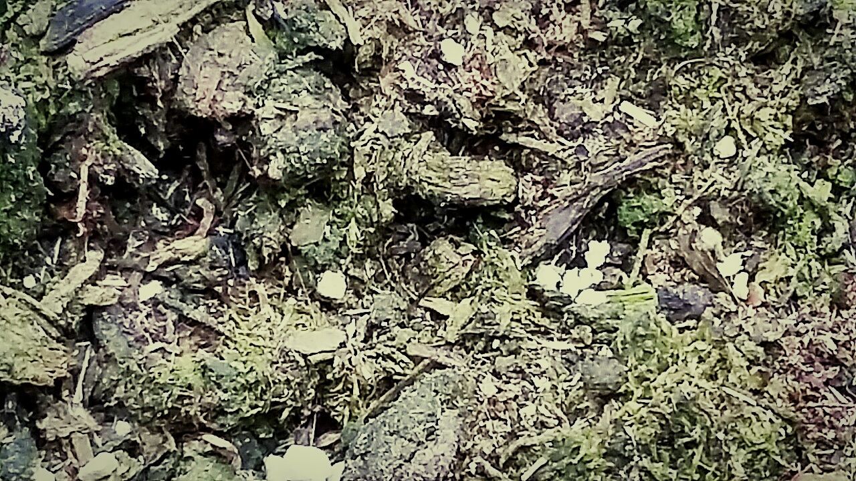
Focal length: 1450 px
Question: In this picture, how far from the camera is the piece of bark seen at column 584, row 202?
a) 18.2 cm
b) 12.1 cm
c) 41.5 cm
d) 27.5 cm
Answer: c

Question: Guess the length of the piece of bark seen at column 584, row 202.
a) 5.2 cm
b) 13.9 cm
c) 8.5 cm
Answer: a

